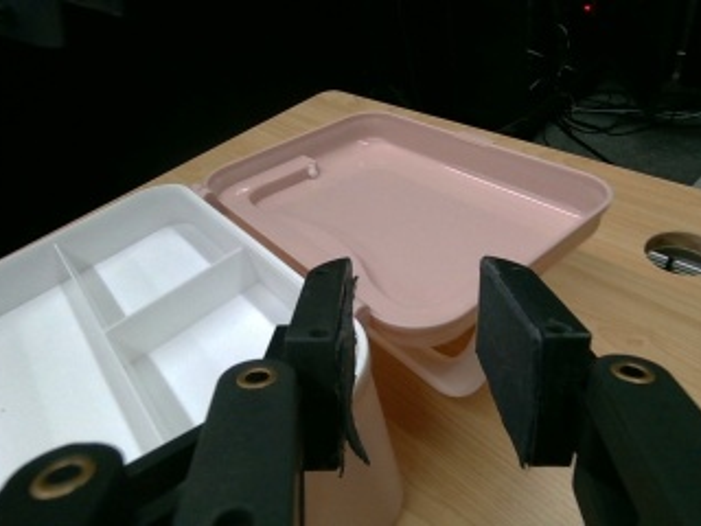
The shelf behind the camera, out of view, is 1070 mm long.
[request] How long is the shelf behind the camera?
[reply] 1070 mm
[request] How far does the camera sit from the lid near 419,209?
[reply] 0.300 m
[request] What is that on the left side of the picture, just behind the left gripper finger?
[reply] It's a white plastic tray divided into several compartments.
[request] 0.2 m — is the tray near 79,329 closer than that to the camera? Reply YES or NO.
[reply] NO
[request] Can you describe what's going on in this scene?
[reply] A pink plastic box with a white divided insert sits open on a light wooden table, with its pink lid folded back. Two black gripper fingers reach in from the bottom of the view. The background is dark, with some cables on the floor at the upper right.
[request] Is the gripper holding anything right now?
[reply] No, its two black fingers are open with nothing held between them.
